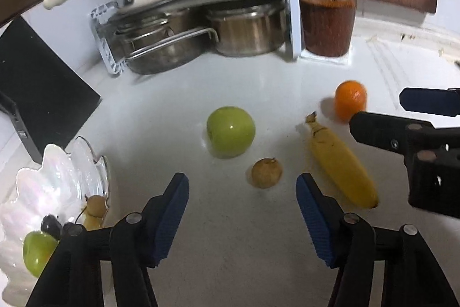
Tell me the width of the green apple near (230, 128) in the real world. roughly 4.6 centimeters
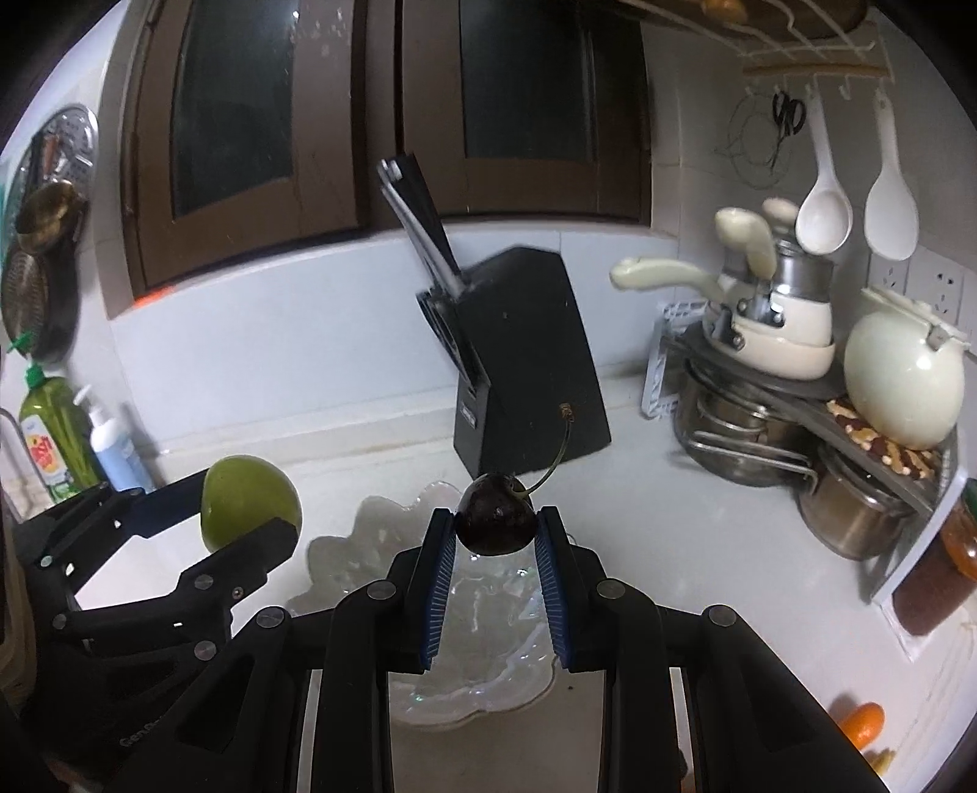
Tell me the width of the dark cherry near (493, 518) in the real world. roughly 2.5 centimeters
